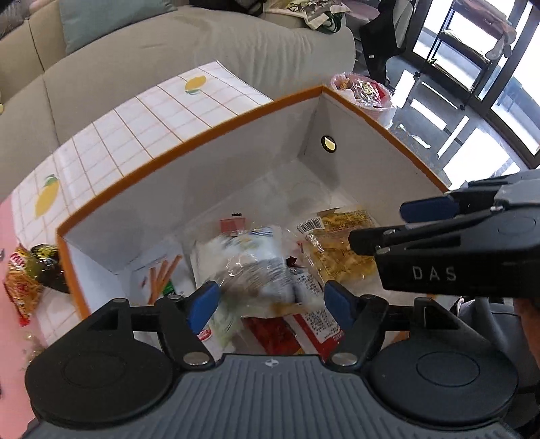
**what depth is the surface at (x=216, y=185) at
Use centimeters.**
~26.3 centimeters

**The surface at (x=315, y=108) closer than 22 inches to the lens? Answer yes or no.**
yes

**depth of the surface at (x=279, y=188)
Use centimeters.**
~31.5 centimeters

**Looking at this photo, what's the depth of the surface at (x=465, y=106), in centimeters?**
~133.2 centimeters

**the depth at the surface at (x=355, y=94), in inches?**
~29.1 inches

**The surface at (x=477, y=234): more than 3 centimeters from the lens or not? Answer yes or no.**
yes

